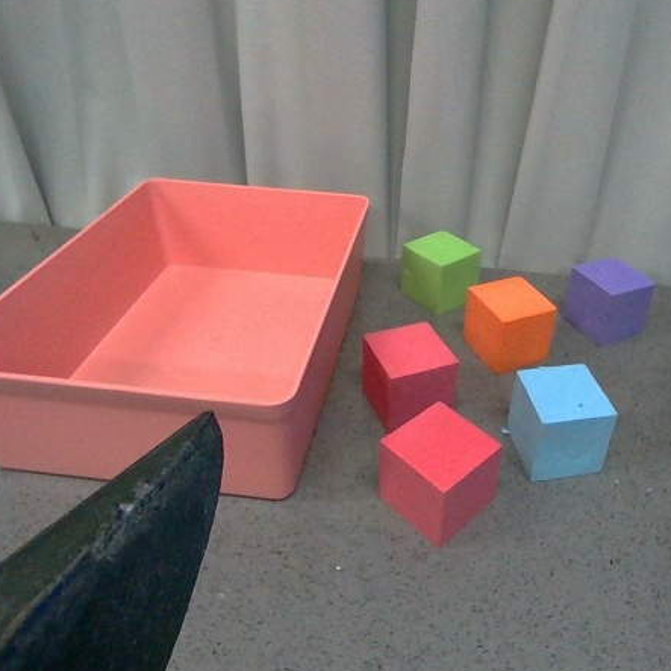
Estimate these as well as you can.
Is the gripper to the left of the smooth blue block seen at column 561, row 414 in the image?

yes

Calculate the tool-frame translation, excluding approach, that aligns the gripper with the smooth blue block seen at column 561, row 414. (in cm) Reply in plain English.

You'd move 9.5 cm to the right and 20.3 cm down.

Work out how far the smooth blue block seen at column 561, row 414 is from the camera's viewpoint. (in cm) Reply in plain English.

It's about 43.0 cm away.

